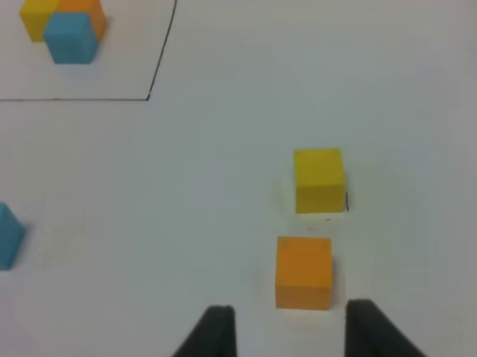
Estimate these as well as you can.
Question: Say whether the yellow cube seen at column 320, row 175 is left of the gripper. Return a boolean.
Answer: False

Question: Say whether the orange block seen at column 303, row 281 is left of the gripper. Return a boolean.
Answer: False

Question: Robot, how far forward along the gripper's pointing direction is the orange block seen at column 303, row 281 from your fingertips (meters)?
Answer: 0.209 meters.

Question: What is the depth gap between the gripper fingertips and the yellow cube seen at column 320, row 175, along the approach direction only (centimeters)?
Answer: 29.0 centimeters.

